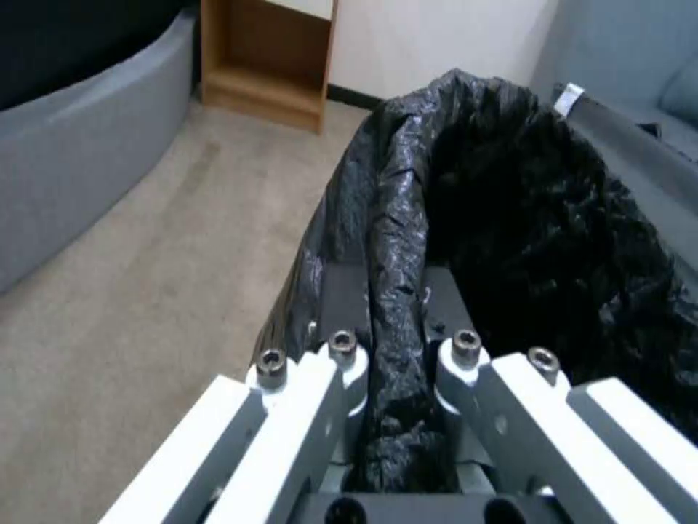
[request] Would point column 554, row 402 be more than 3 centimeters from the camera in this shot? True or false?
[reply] true
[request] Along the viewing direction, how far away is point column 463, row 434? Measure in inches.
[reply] 3.3 inches
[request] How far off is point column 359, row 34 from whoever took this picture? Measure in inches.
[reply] 54.1 inches
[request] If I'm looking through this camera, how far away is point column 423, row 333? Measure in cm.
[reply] 9.5 centimeters
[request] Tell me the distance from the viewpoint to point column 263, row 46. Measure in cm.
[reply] 135.8 centimeters
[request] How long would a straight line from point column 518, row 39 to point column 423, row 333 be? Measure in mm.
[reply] 1588 millimeters
